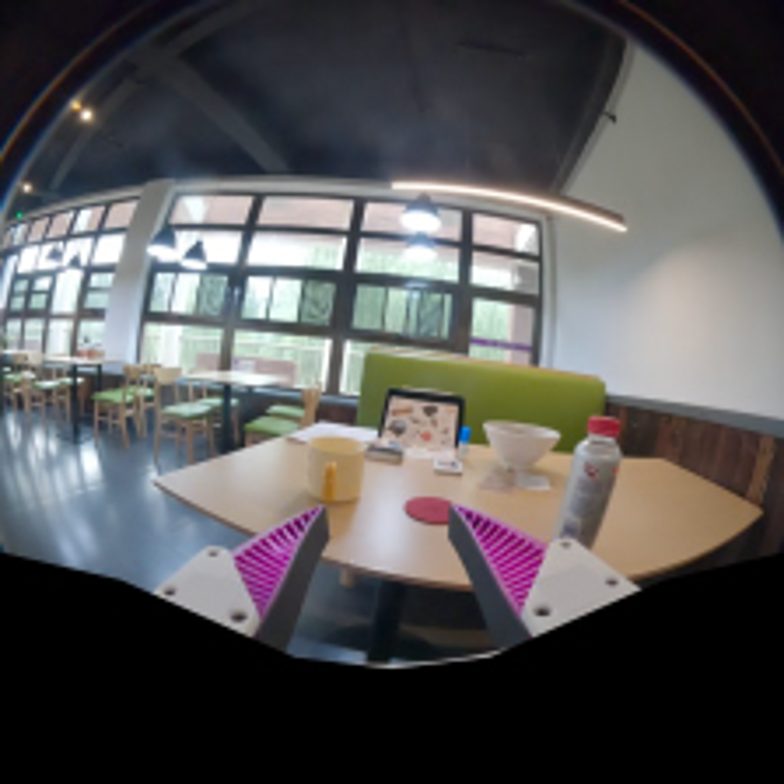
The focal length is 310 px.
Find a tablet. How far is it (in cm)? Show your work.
Pixel: (428, 421)
Edge pixels: (384, 414), (461, 424)
Apparent size = √((461 - 384)² + (424 - 414)²) = 78 px
True size ≈ 23.0 cm
Distance from the camera = focal length × true size / apparent size = 310 × 23.0 / 78 = 91.4 cm
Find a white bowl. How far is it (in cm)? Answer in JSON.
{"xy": [519, 446], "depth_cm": 59.8}
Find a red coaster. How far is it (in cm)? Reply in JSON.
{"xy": [425, 509], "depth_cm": 42.7}
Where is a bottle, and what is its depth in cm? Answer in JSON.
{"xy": [593, 463], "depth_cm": 24.6}
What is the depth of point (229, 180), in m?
2.466
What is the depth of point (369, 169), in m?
2.600
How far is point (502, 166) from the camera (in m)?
2.203
